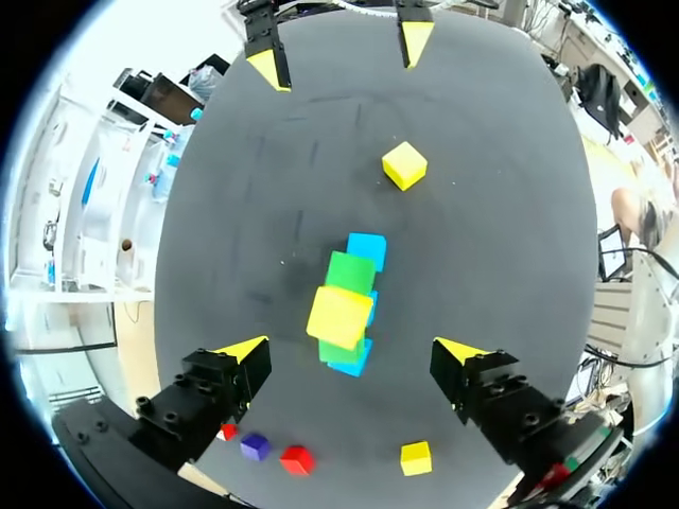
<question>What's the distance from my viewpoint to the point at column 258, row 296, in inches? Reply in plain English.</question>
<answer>In camera coordinates, the point at column 258, row 296 has a depth of 9.4 in.</answer>
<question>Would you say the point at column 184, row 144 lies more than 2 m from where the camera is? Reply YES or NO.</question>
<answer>NO</answer>
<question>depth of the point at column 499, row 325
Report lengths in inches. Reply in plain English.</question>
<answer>From the lens, the point at column 499, row 325 is about 7.1 in away.</answer>
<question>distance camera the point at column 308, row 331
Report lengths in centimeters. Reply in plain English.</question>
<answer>The point at column 308, row 331 is at a depth of 12.9 cm.</answer>
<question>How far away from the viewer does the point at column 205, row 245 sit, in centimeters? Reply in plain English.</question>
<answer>The point at column 205, row 245 sits 26.6 cm from the camera.</answer>
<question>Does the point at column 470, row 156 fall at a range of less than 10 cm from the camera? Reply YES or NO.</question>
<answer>NO</answer>
